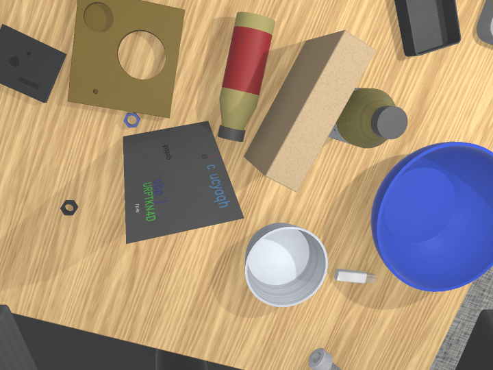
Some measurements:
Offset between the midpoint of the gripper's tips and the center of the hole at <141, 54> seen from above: 95 mm
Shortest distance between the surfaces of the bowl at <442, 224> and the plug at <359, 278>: 37 mm
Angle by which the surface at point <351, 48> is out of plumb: 90 degrees
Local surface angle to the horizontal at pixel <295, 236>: 0 degrees
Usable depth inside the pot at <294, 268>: 40 mm
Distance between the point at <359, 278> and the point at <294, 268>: 90 mm
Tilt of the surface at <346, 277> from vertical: 90 degrees
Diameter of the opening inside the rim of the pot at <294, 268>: 98 mm
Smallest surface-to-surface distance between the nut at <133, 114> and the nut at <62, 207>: 106 mm
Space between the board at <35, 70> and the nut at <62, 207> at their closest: 111 mm
